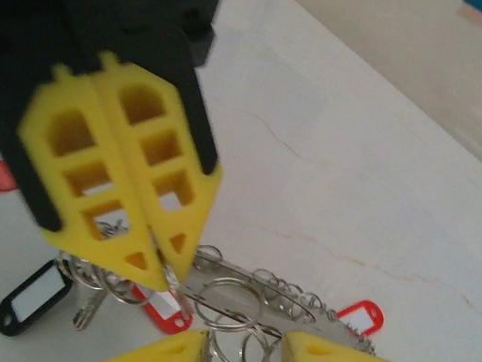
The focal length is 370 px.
Suppose the planner mirrors the frame horizontally. Which side, right or left, holds the red-tagged key near (363, 315)? Left
To grab the red-tagged key near (363, 315), should the gripper move toward the left or right side of the image? Right
